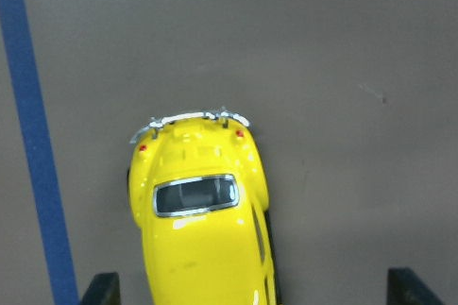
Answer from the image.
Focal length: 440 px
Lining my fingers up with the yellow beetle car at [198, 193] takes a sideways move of 0.018 m left.
